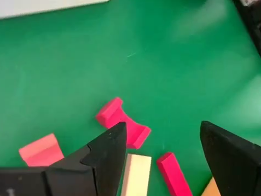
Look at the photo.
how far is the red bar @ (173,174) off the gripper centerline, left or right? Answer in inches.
1.1 in to the right.
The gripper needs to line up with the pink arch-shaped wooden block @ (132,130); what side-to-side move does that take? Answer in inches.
1.1 in to the left or so.
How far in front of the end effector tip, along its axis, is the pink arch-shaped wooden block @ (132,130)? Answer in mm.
About 100 mm.
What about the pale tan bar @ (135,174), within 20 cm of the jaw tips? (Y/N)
Y.
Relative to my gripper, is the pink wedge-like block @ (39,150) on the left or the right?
Confirmed: left.
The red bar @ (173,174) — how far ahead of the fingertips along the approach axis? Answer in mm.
The red bar @ (173,174): 100 mm.
